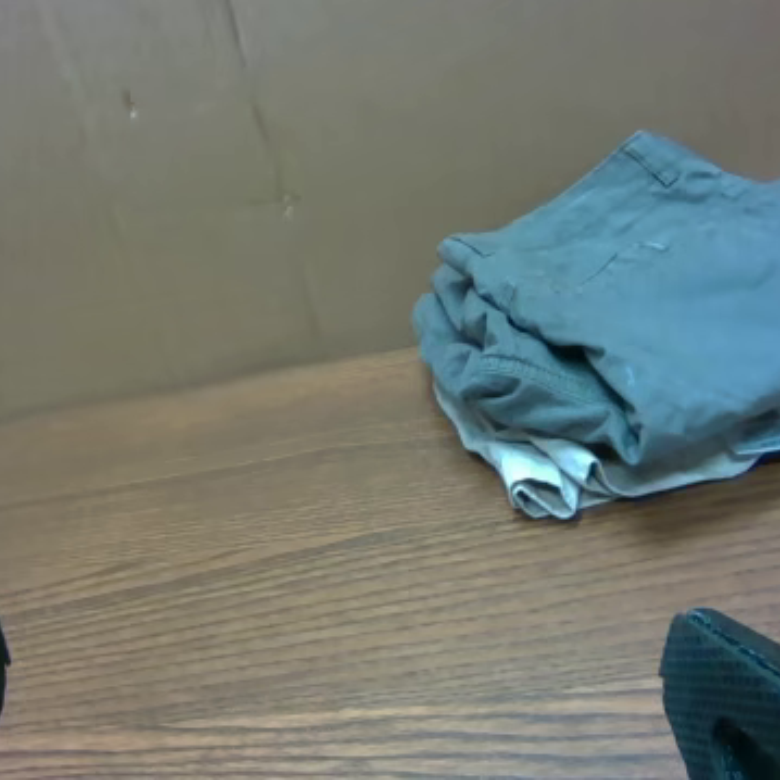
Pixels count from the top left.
* **jaw tip to the cloth at (665, 305) distance:** 14 inches.
